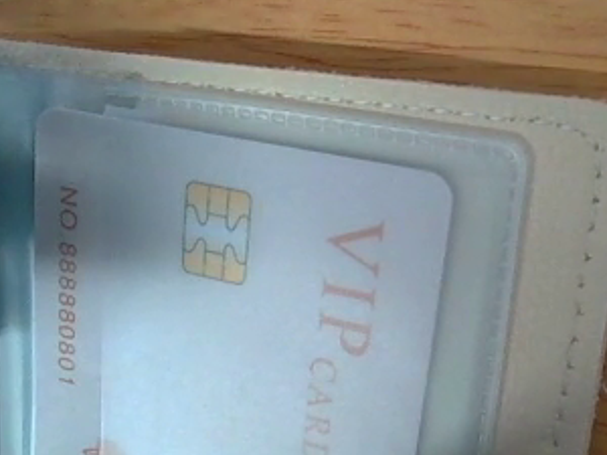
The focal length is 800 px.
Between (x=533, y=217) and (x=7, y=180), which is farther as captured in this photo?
(x=7, y=180)

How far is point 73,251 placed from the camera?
0.105 meters

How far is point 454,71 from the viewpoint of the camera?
8.7 cm

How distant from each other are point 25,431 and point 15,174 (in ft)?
0.116

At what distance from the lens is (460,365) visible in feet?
0.278

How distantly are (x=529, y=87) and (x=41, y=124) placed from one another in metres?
0.060

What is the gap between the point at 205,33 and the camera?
10.2cm

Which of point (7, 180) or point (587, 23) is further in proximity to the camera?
point (7, 180)

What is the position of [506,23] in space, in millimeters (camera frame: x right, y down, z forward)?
(22, -22, 84)

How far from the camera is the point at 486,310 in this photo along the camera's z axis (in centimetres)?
8.3

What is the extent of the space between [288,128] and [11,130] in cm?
4.1

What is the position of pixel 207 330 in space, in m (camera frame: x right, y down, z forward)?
(-0.011, 0.013, 0.098)

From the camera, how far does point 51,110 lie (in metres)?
0.104

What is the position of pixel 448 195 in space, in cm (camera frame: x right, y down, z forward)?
(1.5, -0.3, 8.3)

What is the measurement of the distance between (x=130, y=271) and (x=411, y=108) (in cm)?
4.1

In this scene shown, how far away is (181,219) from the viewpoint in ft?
0.319

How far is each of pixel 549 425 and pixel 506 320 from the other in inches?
0.49

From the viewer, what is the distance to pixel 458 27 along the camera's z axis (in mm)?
87

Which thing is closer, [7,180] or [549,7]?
[549,7]

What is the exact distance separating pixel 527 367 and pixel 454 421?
0.010 meters

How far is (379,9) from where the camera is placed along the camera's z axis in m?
0.091
